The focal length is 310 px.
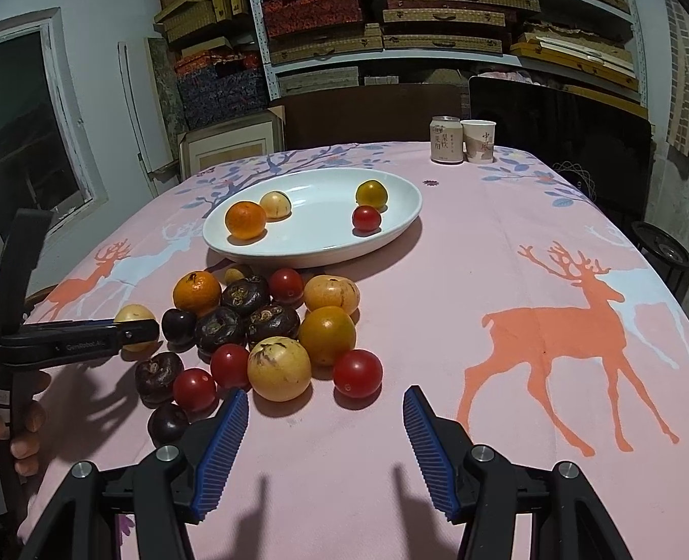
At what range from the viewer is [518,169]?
1.670ft

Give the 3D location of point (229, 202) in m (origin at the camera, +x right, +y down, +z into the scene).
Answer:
(-0.156, -0.110, 0.402)

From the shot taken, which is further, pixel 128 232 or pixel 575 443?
pixel 128 232

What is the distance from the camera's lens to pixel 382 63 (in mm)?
1217

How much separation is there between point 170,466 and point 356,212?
0.296 meters

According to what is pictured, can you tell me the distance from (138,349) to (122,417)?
68 mm

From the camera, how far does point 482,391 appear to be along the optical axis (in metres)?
0.172

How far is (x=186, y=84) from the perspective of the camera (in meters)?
1.408

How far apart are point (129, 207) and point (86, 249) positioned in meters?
0.338

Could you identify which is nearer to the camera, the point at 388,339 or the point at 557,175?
the point at 388,339

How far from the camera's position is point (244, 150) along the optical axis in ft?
4.719

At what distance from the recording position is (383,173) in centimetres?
42.0

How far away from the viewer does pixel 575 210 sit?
34.9 centimetres

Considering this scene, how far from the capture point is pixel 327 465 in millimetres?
146

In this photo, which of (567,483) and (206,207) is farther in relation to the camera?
(206,207)

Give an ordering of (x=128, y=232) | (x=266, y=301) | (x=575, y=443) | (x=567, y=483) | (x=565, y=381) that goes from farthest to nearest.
(x=128, y=232)
(x=266, y=301)
(x=565, y=381)
(x=575, y=443)
(x=567, y=483)

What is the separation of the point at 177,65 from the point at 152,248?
5.608ft

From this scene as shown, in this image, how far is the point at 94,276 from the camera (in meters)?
0.357

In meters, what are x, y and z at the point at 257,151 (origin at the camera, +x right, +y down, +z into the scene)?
(-0.422, -0.649, 1.432)

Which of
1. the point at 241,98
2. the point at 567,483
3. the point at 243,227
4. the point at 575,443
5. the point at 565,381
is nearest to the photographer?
the point at 567,483

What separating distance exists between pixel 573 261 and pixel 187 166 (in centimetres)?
179.2

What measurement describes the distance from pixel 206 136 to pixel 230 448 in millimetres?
1749

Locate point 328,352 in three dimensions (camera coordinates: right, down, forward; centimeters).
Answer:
(-1.0, 4.4, 18.9)
